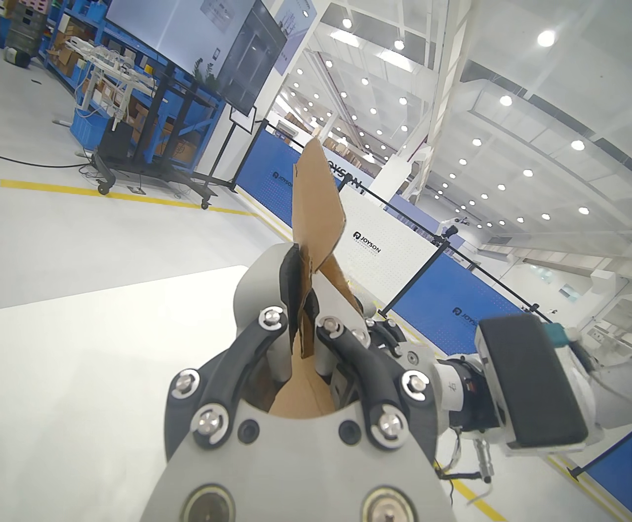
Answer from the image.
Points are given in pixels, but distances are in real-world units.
distance between the spot at pixel (194, 132) and the spot at pixel (508, 210): 6.62 metres
more distant of the spot at pixel (492, 149) / the spot at pixel (508, 210): the spot at pixel (508, 210)
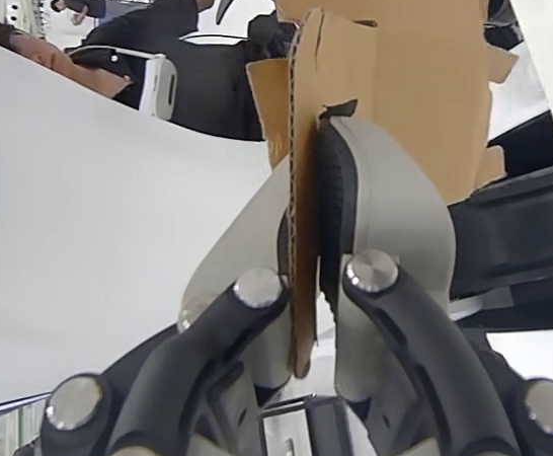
distance between the spot at pixel (361, 143) and the spot at pixel (172, 63): 1.09 metres
more distant of the spot at pixel (139, 62) / the spot at pixel (495, 427): the spot at pixel (139, 62)
